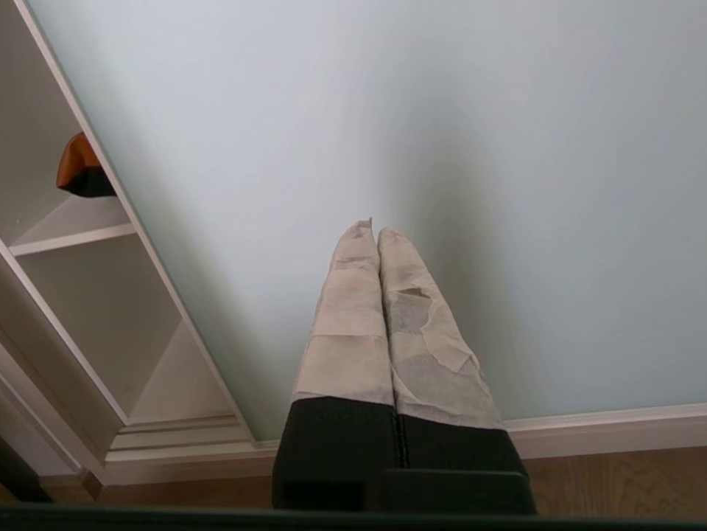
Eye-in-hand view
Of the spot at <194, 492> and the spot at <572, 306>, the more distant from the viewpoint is the spot at <194, 492>.
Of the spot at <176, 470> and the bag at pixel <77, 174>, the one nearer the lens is the bag at pixel <77, 174>.
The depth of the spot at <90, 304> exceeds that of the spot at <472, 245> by 33.2 centimetres.
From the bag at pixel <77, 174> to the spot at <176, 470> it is 63.0 centimetres.
